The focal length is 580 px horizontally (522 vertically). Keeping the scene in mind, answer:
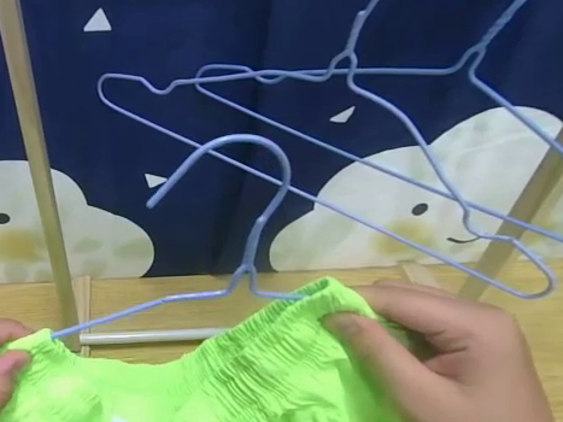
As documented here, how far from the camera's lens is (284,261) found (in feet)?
2.42

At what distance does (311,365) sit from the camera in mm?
333

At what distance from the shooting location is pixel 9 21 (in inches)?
12.90

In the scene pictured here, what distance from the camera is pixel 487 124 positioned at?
66.6 cm

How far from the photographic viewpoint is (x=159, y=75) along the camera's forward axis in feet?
1.71

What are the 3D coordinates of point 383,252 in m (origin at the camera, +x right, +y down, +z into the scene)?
(0.115, 0.055, 0.758)

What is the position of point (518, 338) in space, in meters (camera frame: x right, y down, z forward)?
(0.107, 0.068, 0.319)

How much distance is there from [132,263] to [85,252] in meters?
0.06

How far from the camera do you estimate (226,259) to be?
0.70 metres

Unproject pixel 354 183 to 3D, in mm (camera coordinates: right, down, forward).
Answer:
(72, -31, 673)

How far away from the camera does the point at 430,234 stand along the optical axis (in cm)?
75.2

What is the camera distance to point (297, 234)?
2.322ft

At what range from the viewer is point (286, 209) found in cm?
68.6
